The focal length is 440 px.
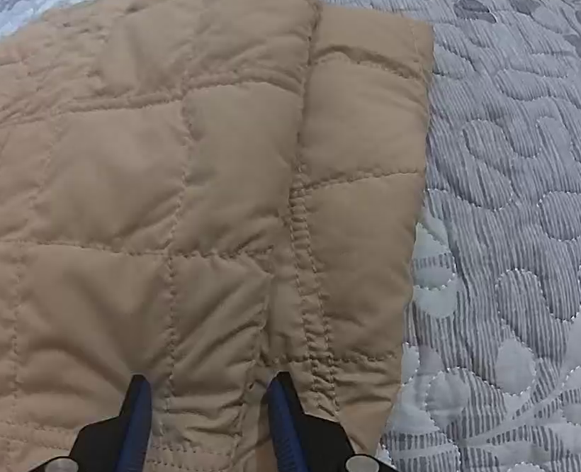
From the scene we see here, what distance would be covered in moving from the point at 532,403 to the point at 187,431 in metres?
0.10

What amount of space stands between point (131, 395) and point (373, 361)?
0.06 metres

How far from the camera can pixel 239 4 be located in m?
0.15

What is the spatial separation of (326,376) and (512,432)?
60 mm

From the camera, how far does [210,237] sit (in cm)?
11.4

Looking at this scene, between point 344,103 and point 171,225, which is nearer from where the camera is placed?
point 171,225

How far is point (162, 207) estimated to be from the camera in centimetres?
11.9

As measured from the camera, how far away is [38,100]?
0.497 feet

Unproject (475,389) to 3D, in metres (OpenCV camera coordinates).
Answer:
(0.056, 0.043, 0.114)

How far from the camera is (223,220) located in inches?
4.53

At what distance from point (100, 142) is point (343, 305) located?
0.09 metres

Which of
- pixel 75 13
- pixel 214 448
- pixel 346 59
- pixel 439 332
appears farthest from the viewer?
pixel 75 13

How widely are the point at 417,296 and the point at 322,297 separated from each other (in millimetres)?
34

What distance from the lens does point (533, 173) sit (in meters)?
0.14

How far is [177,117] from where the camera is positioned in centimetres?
13.0

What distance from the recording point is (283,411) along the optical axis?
0.10m

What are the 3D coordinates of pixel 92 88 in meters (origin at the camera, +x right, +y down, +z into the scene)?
(-0.073, -0.058, 0.147)

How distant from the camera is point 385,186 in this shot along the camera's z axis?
0.13 meters

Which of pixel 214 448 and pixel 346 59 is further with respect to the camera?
pixel 346 59

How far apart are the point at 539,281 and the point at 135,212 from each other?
0.424 ft

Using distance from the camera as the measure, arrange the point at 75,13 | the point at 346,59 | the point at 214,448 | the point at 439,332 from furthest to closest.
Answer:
the point at 75,13, the point at 346,59, the point at 439,332, the point at 214,448

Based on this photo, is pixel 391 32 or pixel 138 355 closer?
pixel 138 355

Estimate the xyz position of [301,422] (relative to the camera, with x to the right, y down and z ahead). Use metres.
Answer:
(0.004, 0.041, 0.092)
